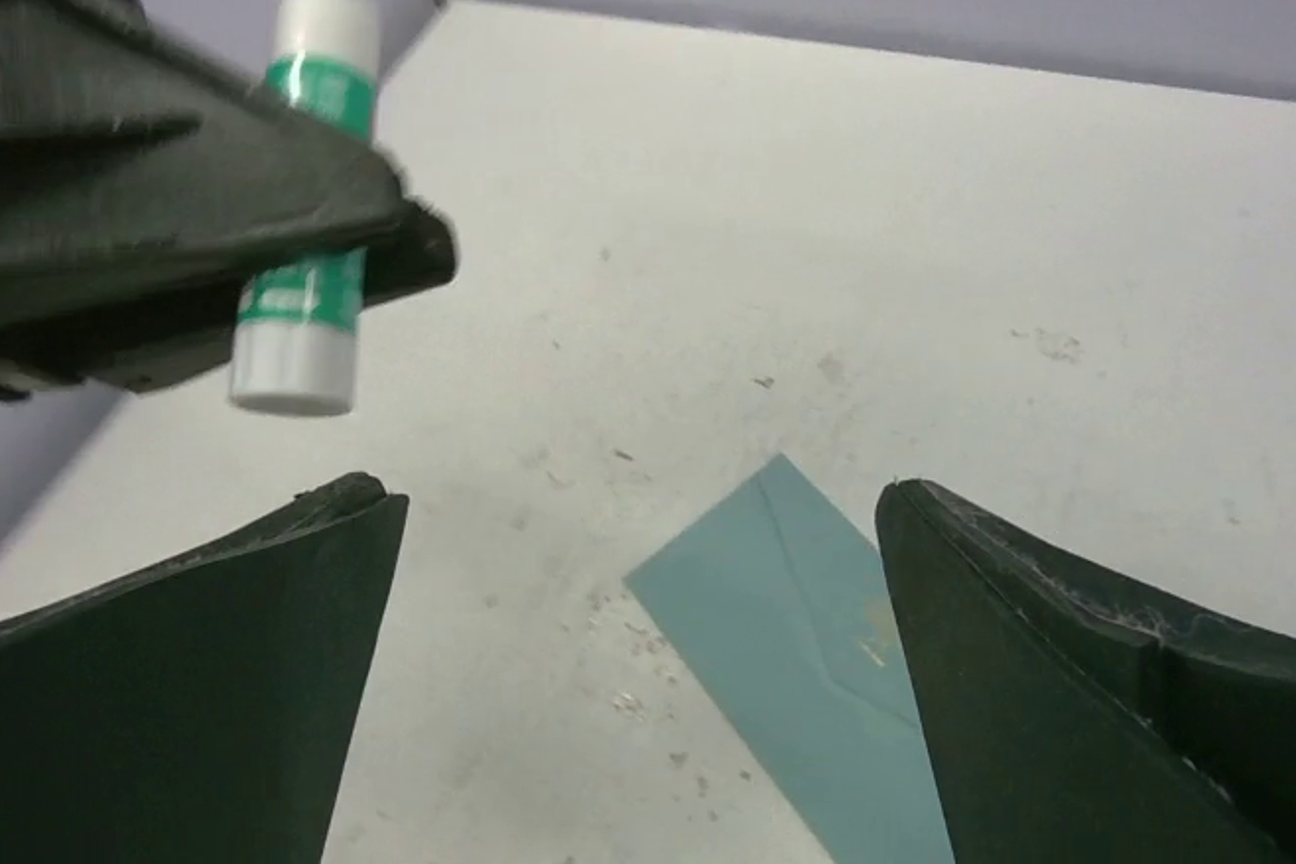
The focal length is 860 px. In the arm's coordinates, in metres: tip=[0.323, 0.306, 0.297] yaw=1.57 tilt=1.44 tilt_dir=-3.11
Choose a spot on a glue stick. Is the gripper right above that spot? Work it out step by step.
Glue stick: at (302, 298)
Going straight down, the gripper lands at: (810, 763)
Gap right in the picture ≈ -0.044 m
Gap up in the picture ≈ 0.020 m
Picture right, in the arm's axes = (cos(yaw), sin(yaw)) = (cos(1.57), sin(1.57)) = (0.001, 1.000)
Picture up, in the arm's axes = (-sin(yaw), cos(yaw)) = (-1.000, 0.001)
Move = gap right × picture right + gap up × picture up = -0.044 × (0.001, 1.000) + 0.020 × (-1.000, 0.001) = (-0.020, -0.044) m
New position = tip + move = (0.323, 0.306) + (-0.020, -0.044) = (0.303, 0.262) m
Distance to move = √((-0.020)² + (-0.044)²) = 0.048 m
Lined up (within 0.02 m)? 0.048 ≥ 0.02, so no
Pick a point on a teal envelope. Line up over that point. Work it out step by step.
Teal envelope: at (761, 589)
Going straight down, the gripper lands at: (810, 763)
Gap right in the picture ≈ -0.017 m
Gap up in the picture ≈ 0.084 m
Picture right, in the arm's axes = (cos(yaw), sin(yaw)) = (cos(1.57), sin(1.57)) = (0.001, 1.000)
Picture up, in the arm's axes = (-sin(yaw), cos(yaw)) = (-1.000, 0.001)
Move = gap right × picture right + gap up × picture up = -0.017 × (0.001, 1.000) + 0.084 × (-1.000, 0.001) = (-0.084, -0.017) m
New position = tip + move = (0.323, 0.306) + (-0.084, -0.017) = (0.239, 0.289) m
Distance to move = √((-0.084)² + (-0.017)²) = 0.086 m
Already lined up (within 0.02 m)? 0.086 ≥ 0.02, so no
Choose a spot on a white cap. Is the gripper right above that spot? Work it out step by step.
White cap: at (325, 12)
Going straight down, the gripper lands at: (810, 763)
Gap right in the picture ≈ -0.040 m
Gap up in the picture ≈ 0.069 m
Picture right, in the arm's axes = (cos(yaw), sin(yaw)) = (cos(1.57), sin(1.57)) = (0.001, 1.000)
Picture up, in the arm's axes = (-sin(yaw), cos(yaw)) = (-1.000, 0.001)
Move = gap right × picture right + gap up × picture up = -0.040 × (0.001, 1.000) + 0.069 × (-1.000, 0.001) = (-0.069, -0.040) m
New position = tip + move = (0.323, 0.306) + (-0.069, -0.040) = (0.254, 0.266) m
Distance to move = √((-0.069)² + (-0.040)²) = 0.080 m
Lined up (within 0.02 m)? 0.080 ≥ 0.02, so no
